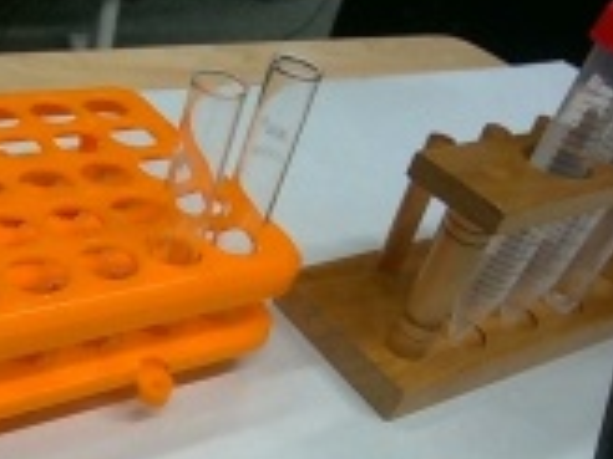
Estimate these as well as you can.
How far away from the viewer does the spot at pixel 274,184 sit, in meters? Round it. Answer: 0.25 meters.
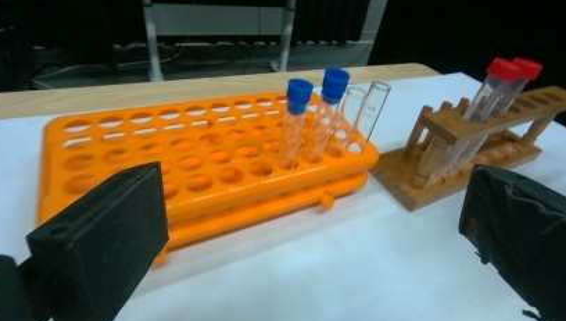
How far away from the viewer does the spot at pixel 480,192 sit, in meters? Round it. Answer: 0.08 meters.
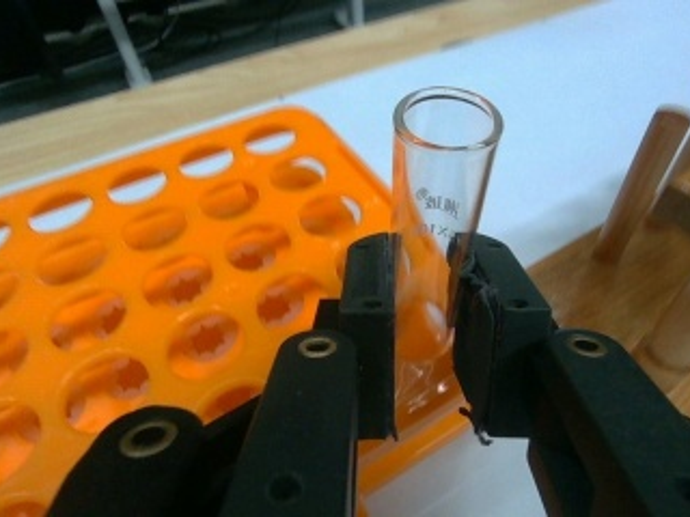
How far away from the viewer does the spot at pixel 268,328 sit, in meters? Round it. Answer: 0.11 meters.
